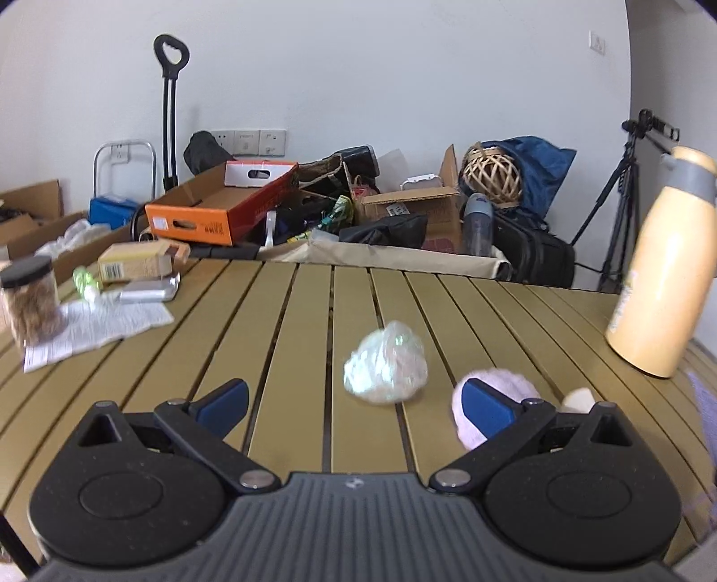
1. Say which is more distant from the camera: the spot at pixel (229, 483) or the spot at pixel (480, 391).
The spot at pixel (480, 391).
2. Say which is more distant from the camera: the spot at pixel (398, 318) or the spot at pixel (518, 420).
The spot at pixel (398, 318).
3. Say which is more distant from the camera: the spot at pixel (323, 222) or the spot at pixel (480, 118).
The spot at pixel (480, 118).
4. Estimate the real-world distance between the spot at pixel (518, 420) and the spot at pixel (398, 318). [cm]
~34.4cm.
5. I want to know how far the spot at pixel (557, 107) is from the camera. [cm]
~93.6cm.
